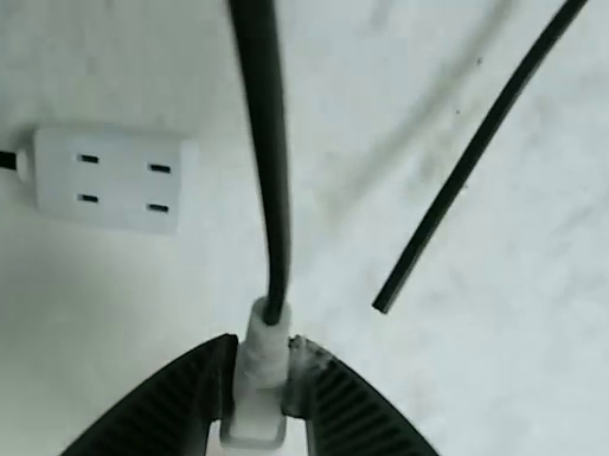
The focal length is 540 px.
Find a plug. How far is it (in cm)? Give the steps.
Position in the image: (254, 409)
Edge pixels: (235, 370), (287, 376)
Size in pixels = √((287 − 235)² + (376 − 370)²) = 52 px
Real size ≈ 1.2 cm
Depth = focal length × real size ÷ size in pixels = 540 × 1.2 ÷ 52 = 12.5 cm
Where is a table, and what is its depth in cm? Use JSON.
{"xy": [559, 357], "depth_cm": 20.2}
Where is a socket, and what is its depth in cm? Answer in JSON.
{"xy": [110, 178], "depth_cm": 18.1}
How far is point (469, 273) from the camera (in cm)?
19.2
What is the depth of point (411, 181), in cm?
18.1
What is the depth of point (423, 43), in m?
0.166
